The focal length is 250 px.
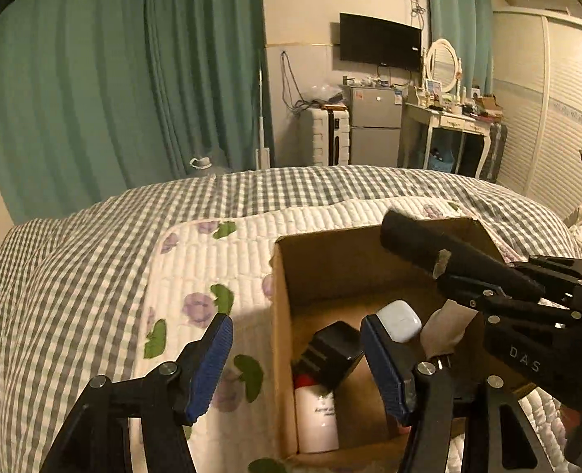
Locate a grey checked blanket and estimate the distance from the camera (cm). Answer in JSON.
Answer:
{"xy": [78, 260], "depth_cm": 25.7}

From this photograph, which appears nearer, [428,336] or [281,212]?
[428,336]

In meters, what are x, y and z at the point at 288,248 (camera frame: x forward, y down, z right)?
(0.234, 0.011, -0.002)

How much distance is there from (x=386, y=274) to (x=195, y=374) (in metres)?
0.244

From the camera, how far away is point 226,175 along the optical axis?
51.6 cm

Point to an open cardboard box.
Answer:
(283, 343)

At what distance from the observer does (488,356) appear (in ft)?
0.602

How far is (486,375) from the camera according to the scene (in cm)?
17.6

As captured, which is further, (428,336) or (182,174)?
(182,174)

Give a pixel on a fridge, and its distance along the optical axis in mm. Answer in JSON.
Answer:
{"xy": [374, 125], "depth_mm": 1642}

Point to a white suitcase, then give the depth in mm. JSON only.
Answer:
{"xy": [324, 135], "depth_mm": 1621}

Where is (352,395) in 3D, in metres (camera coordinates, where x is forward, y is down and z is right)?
(0.208, 0.155, 0.061)

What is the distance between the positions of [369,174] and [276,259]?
1.213 ft

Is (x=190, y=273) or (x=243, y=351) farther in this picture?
(x=190, y=273)

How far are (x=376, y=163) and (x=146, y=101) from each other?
1.829 m

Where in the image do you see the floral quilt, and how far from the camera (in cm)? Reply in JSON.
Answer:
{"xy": [206, 276], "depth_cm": 31.1}

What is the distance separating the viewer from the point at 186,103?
1.748 m

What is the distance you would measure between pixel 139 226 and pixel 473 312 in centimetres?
44.6

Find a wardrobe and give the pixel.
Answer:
(552, 102)

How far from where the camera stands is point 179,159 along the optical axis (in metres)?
1.984

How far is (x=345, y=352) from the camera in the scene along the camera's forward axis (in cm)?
18.6

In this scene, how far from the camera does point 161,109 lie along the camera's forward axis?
5.489ft

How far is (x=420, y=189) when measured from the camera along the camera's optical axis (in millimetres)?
476
